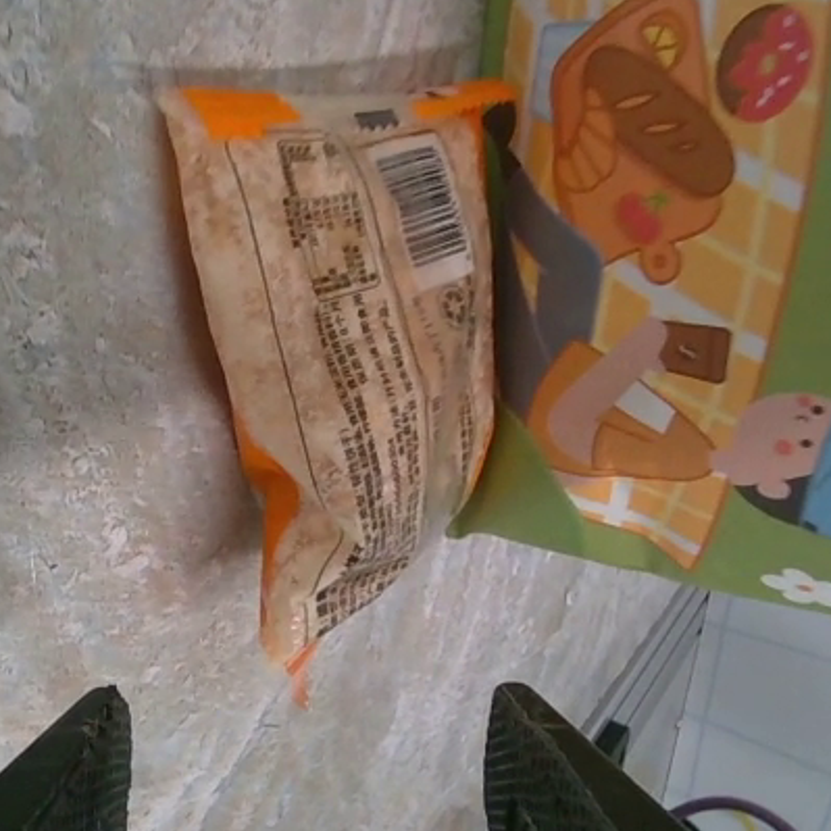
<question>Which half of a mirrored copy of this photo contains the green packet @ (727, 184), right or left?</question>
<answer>Left.</answer>
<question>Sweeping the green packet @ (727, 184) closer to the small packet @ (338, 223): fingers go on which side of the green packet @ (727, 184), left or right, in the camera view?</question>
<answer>Right.</answer>
